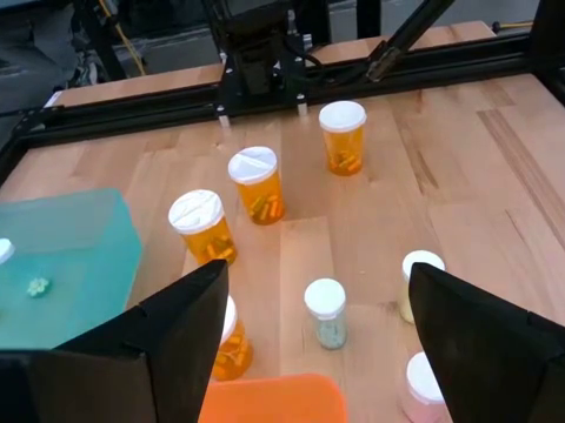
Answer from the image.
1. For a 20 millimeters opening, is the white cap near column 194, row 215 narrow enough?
no
